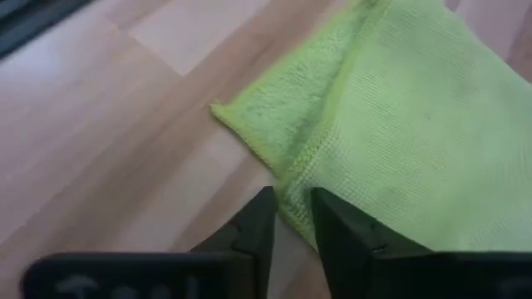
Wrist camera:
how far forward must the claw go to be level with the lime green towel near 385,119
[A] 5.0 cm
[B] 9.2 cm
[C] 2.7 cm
C
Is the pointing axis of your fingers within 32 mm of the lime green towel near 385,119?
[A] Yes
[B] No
B
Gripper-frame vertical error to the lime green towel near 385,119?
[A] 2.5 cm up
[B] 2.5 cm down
A
